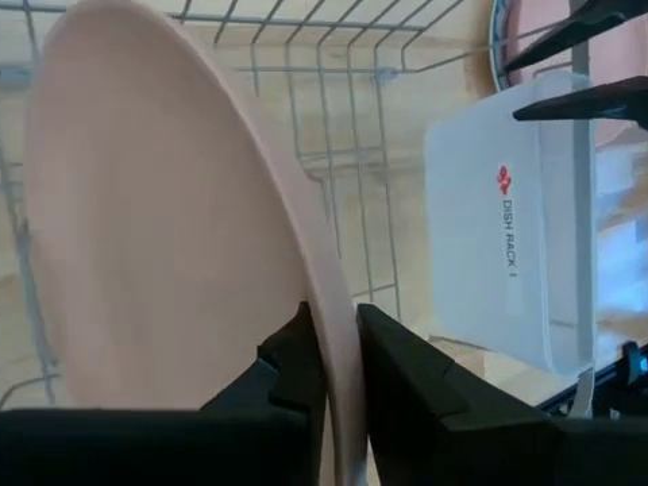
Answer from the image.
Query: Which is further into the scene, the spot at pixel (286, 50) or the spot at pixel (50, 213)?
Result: spot at pixel (286, 50)
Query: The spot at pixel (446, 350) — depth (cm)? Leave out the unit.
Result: 44.8
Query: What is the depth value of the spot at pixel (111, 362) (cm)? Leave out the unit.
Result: 18.1
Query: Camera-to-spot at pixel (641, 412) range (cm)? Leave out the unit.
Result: 72.7
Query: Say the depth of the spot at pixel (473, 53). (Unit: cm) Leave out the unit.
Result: 42.8
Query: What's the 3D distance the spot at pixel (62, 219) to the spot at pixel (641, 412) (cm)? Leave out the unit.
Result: 86.8
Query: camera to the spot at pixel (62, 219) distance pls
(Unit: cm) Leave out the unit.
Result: 18.0
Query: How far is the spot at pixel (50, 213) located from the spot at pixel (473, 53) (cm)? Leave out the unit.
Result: 39.6
